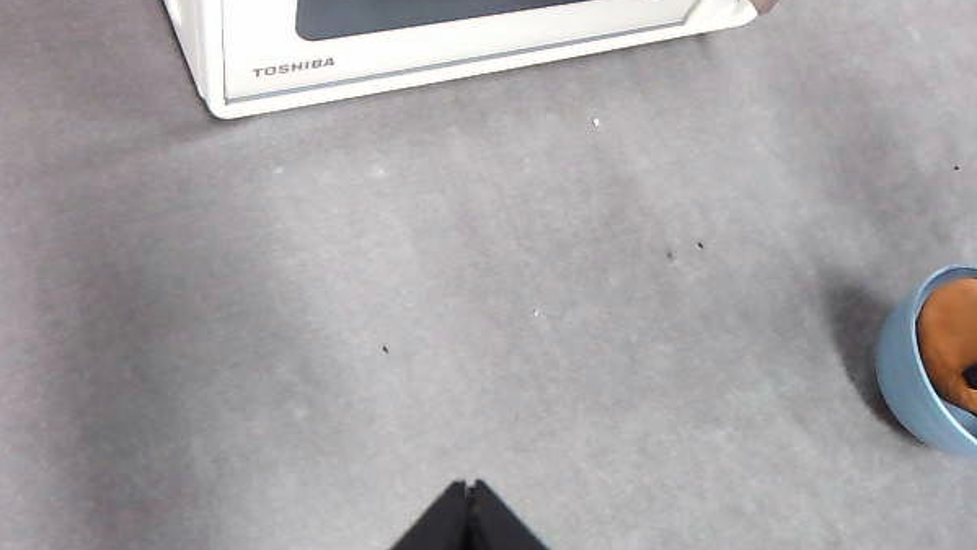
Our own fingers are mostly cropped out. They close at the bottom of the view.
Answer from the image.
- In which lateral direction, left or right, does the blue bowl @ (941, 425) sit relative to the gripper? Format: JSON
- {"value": "right"}
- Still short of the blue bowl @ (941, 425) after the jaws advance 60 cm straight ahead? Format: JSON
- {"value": false}
